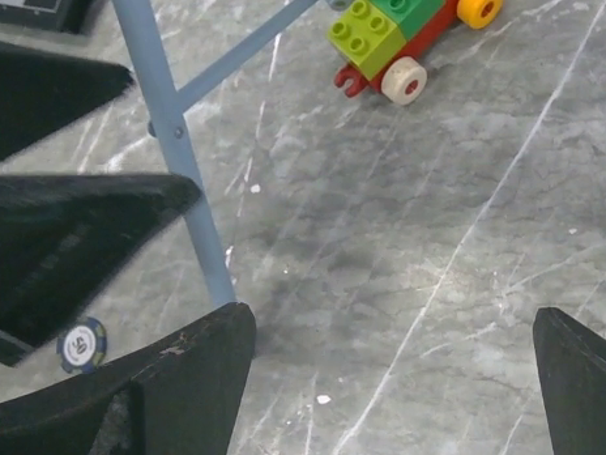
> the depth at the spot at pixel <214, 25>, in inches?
Roughly 17.0 inches from the viewpoint.
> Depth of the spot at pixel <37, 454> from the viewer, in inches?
Somewhere near 2.8 inches.
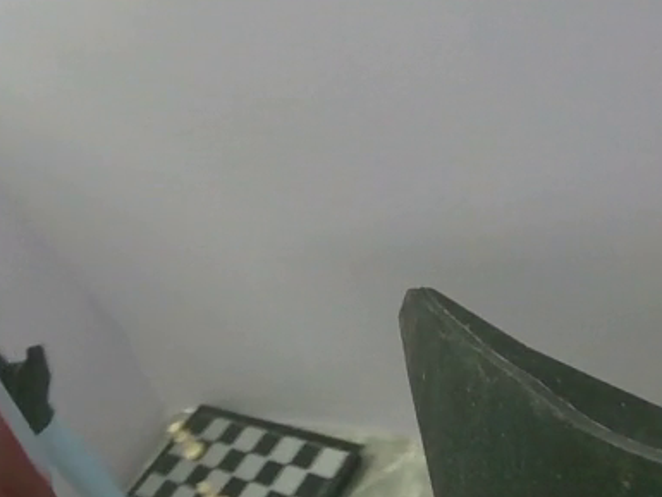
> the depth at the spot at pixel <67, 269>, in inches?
Roughly 41.3 inches from the viewpoint.
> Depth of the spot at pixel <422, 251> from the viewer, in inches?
Somewhere near 27.4 inches.
